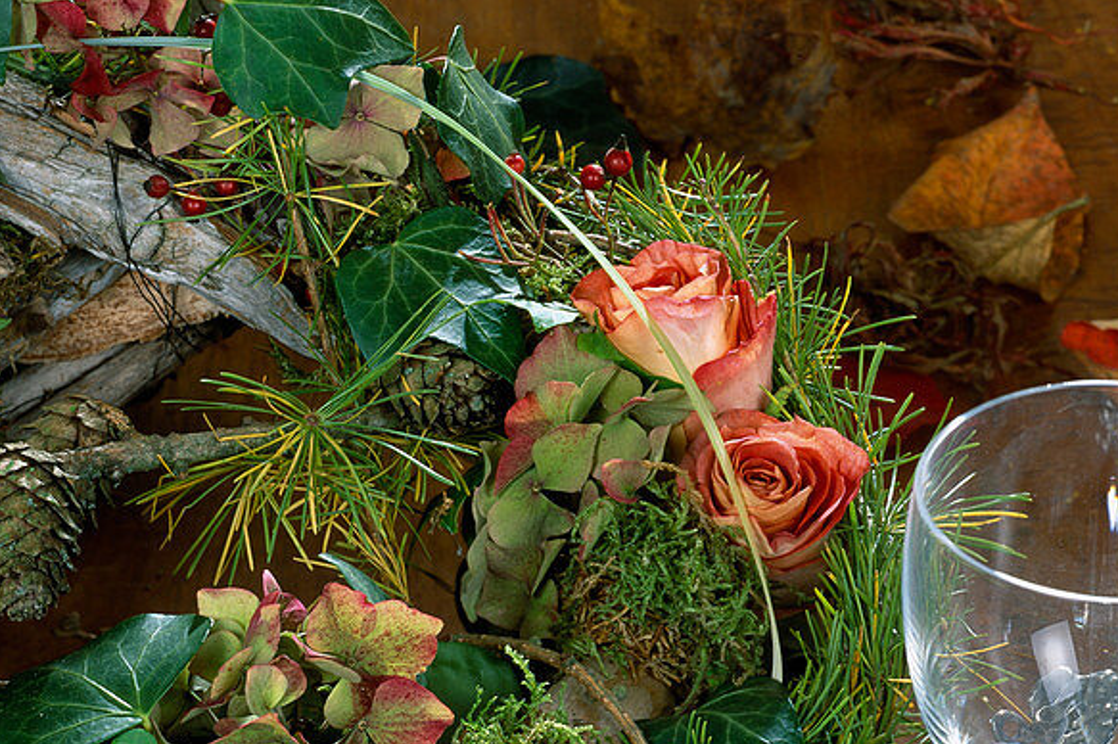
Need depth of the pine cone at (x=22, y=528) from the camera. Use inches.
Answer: 29.6 inches
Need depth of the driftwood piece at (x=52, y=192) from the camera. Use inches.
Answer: 32.0 inches
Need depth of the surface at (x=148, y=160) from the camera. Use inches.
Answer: 31.7 inches
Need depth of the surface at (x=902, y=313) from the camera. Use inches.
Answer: 37.0 inches
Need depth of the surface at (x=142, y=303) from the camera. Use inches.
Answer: 33.4 inches
